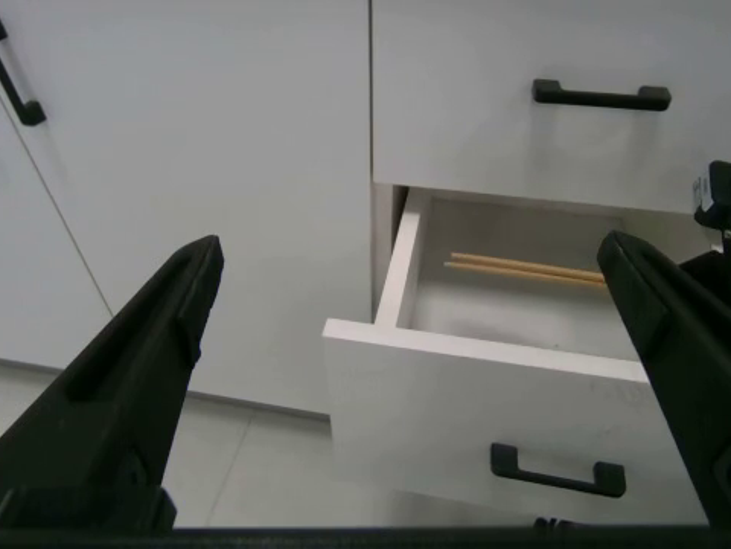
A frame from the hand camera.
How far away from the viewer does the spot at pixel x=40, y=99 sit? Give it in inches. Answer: 19.4 in
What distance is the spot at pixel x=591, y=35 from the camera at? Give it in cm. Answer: 36.5 cm
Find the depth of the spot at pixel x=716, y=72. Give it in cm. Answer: 36.5 cm
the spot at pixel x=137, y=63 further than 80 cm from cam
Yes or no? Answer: no
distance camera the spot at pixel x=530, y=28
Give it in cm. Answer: 37.0 cm
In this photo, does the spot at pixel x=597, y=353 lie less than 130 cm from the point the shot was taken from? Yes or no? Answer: yes
